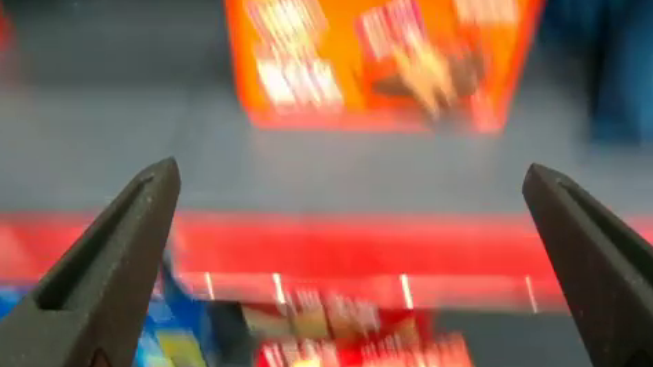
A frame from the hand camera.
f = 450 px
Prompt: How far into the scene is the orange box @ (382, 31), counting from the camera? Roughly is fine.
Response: Roughly 26 centimetres.

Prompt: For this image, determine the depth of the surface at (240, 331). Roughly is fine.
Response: It's 59 centimetres away.

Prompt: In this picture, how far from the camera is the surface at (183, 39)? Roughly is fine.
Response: Maybe 39 centimetres.

